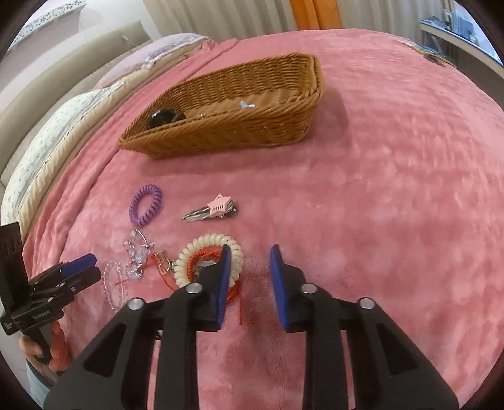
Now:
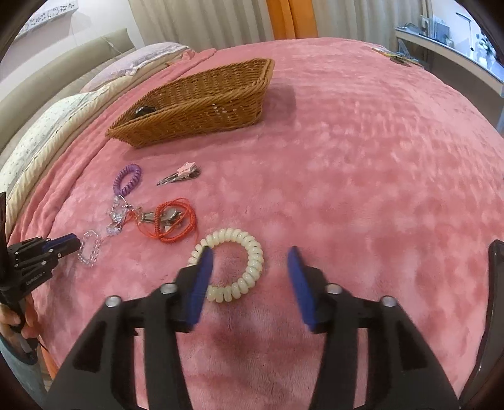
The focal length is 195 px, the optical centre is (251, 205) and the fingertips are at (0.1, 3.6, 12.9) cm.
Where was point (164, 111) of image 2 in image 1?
[187, 123]
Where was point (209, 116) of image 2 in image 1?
[247, 131]
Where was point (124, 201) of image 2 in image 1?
[142, 238]
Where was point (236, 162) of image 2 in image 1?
[285, 201]
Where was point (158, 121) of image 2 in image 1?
[180, 134]
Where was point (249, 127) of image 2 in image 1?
[296, 146]
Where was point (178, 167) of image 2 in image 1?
[209, 199]
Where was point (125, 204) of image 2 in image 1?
[145, 243]
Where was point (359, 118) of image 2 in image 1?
[419, 142]
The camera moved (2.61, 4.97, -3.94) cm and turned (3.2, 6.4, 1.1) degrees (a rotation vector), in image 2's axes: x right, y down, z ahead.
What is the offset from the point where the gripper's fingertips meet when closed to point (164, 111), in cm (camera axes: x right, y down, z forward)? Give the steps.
Match in image 1: (187, 123)
Lens distortion: too large to triangulate
Estimated depth ≈ 20.9 cm
Right of the camera ≈ -11.1 cm
Down from the camera ≈ -11.8 cm
From the fingertips = (right, down, depth) - fingertips = (-11.1, -11.8, 20.9) - (0.1, 3.6, 12.9) = (-11.2, -15.4, 8.0) cm
Would the fingertips close on that exact spot? no
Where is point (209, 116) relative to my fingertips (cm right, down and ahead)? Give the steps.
Match in image 1: (247, 131)
Lens distortion: too large to triangulate
Estimated depth ≈ 22.2 cm
Right of the camera ≈ -5.2 cm
Down from the camera ≈ -11.0 cm
From the fingertips = (right, down, depth) - fingertips = (-5.2, -11.0, 22.2) - (0.1, 3.6, 12.9) = (-5.3, -14.6, 9.3) cm
Would the fingertips close on that exact spot? no
